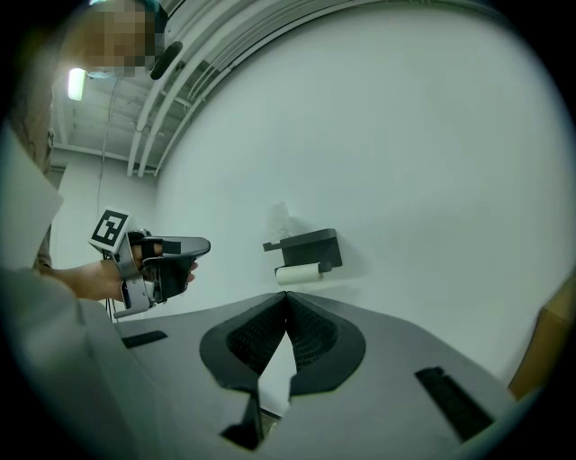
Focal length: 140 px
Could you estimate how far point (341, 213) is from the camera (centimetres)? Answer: 32.6 centimetres
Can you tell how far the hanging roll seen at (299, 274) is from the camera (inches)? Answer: 10.9 inches
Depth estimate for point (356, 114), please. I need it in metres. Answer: 0.302 metres
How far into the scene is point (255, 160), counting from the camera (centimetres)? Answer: 48.4 centimetres
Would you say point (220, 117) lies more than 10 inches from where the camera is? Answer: Yes
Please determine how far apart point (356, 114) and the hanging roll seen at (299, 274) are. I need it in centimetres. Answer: 46.4 centimetres
